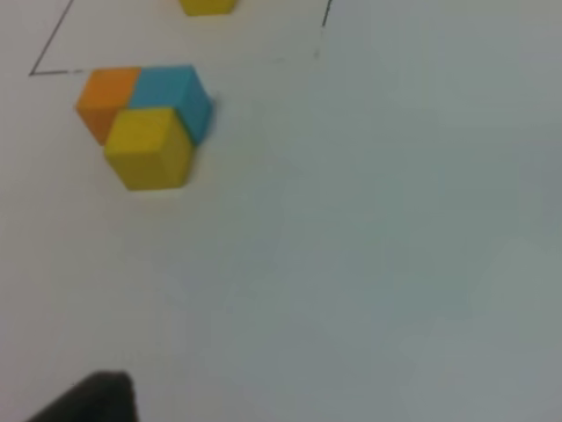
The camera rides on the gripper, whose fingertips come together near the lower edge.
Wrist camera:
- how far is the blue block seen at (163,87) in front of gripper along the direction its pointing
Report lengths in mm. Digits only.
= 374
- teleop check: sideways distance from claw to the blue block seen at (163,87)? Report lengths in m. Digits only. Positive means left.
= +0.141
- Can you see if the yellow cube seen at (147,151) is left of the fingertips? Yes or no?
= Yes
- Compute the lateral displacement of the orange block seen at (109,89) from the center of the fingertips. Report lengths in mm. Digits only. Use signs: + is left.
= +182
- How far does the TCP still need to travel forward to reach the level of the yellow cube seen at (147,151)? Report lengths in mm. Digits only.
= 329
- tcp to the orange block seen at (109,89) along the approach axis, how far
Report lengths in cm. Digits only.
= 38.6
